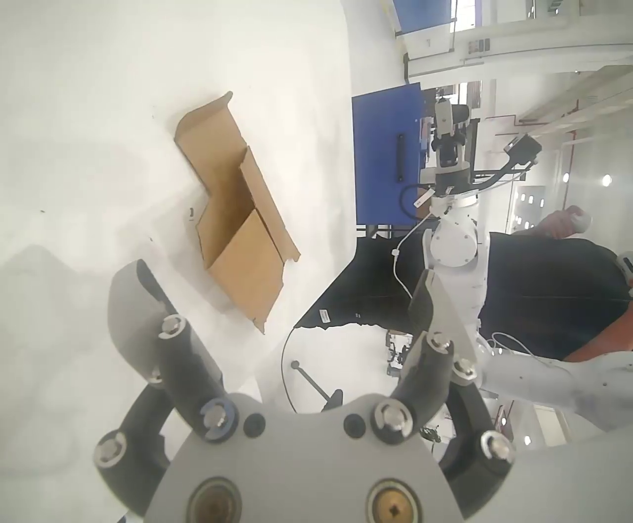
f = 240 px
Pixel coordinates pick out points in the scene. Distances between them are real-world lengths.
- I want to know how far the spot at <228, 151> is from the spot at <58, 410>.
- approximately 23.9 cm
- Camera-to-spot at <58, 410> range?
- approximately 12.8 cm
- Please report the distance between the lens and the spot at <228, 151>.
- approximately 23.8 cm
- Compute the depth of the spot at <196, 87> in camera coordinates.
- approximately 20.2 cm
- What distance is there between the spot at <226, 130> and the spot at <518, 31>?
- approximately 683.3 cm
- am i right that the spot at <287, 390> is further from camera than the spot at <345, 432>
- yes
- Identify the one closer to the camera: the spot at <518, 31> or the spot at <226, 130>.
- the spot at <226, 130>
